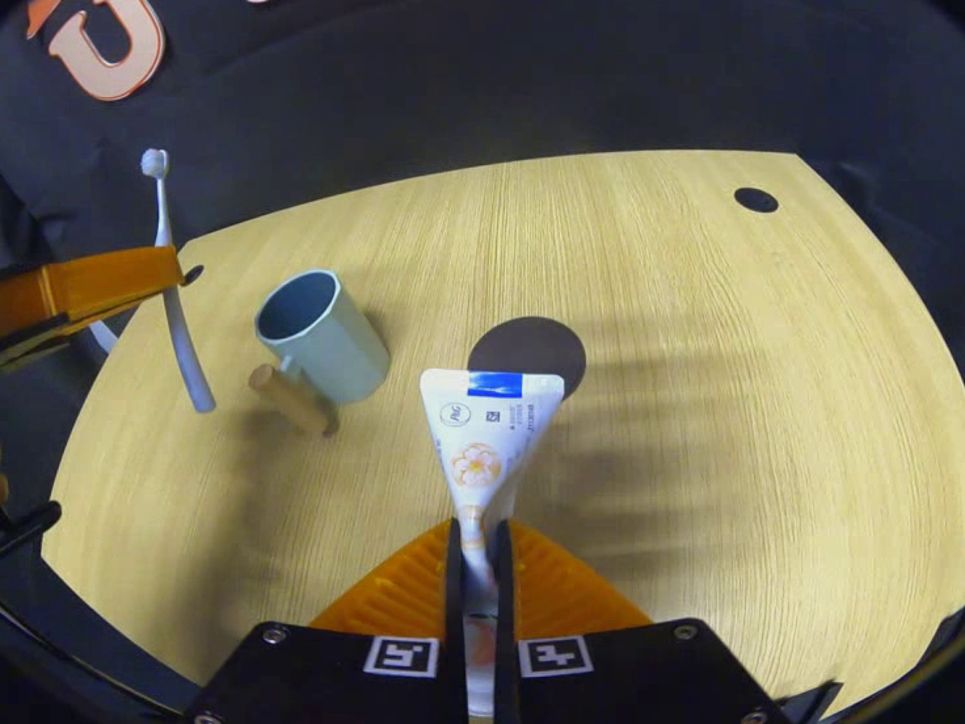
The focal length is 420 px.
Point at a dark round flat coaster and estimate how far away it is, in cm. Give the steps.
Pixel: (530, 346)
Edge pixels: (481, 335), (585, 366)
Size in pixels = sqrt((585 - 481)^2 + (366 - 335)^2) = 109 px
True size: about 8.6 cm
Distance from the camera = focal length * true size / size in pixels = 420 * 8.6 / 109 = 33.1 cm
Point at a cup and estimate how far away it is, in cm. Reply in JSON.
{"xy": [321, 335], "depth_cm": 27.5}
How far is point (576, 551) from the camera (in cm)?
21.5
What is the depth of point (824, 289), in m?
0.281
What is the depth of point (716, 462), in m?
0.225
